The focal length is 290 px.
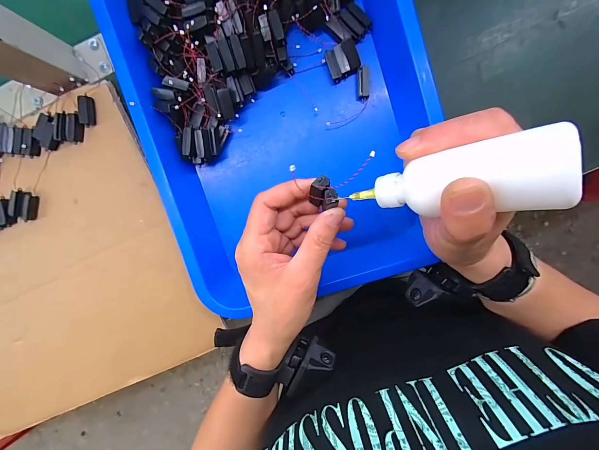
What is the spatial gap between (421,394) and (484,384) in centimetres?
4.6

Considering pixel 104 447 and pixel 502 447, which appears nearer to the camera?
pixel 502 447

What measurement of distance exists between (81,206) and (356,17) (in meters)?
0.349

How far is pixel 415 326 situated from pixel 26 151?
0.442 metres

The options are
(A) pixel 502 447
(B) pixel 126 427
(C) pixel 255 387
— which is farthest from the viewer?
(B) pixel 126 427

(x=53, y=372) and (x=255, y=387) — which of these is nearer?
(x=255, y=387)

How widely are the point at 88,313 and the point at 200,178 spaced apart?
206 millimetres

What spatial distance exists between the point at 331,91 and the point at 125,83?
0.654 ft

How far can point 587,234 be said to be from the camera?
984 millimetres

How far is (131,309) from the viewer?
0.328 meters

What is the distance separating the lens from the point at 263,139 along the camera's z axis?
0.309 metres

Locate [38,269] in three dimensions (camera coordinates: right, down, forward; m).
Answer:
(-0.297, 0.050, 0.326)

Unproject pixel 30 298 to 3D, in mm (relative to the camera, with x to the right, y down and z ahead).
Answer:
(-309, 84, 328)

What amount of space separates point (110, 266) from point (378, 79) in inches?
13.98

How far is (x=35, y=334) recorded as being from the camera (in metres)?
0.329

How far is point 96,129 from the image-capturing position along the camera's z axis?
307mm

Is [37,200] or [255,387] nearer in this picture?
[255,387]

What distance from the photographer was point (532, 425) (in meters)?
0.184

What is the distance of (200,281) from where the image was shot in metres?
0.284

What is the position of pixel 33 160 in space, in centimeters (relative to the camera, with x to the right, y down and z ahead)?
(-28.6, -6.9, 30.7)

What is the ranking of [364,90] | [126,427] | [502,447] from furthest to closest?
[126,427], [364,90], [502,447]

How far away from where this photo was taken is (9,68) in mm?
266

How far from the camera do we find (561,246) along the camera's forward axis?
1.008m
